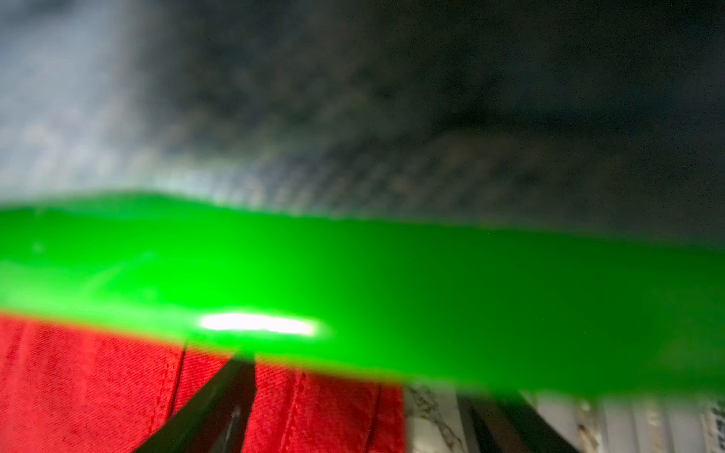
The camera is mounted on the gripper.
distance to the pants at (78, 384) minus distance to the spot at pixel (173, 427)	7.8 centimeters
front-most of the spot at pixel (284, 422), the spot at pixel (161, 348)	The spot at pixel (284, 422)
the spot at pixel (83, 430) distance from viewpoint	13.1 centimeters
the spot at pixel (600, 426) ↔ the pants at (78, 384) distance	24.3 centimeters
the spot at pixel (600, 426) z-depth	9.0 centimeters
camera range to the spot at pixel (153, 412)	12.2 centimeters
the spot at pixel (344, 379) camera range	10.1 centimeters
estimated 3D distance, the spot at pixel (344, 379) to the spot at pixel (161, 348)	9.7 centimeters
